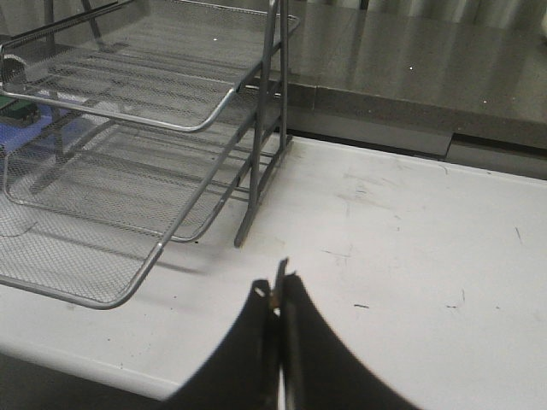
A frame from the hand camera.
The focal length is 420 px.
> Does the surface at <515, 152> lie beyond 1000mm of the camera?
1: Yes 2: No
2
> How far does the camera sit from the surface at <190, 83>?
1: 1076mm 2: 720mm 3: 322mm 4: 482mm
4
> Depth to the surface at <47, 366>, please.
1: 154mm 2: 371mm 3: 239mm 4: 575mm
2
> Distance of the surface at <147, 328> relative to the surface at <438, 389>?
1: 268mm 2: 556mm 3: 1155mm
1
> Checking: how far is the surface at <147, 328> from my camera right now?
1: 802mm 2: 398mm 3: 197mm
2
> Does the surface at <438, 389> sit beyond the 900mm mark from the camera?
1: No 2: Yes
1
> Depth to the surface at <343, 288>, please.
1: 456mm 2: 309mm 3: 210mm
1
